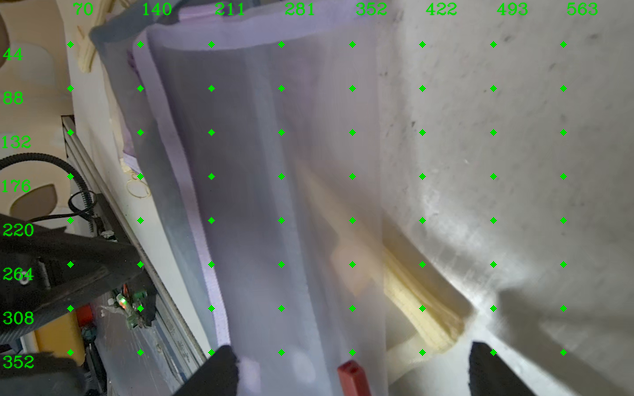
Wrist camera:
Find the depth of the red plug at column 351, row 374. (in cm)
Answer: 12.0 cm
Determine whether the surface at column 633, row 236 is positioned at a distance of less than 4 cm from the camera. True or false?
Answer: False
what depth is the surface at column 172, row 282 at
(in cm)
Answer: 34.5 cm
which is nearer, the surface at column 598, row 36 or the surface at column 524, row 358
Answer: The surface at column 598, row 36
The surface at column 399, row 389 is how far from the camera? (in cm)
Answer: 13.3 cm
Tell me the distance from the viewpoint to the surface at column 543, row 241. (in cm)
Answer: 8.3 cm
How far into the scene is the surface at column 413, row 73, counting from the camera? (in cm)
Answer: 9.7 cm
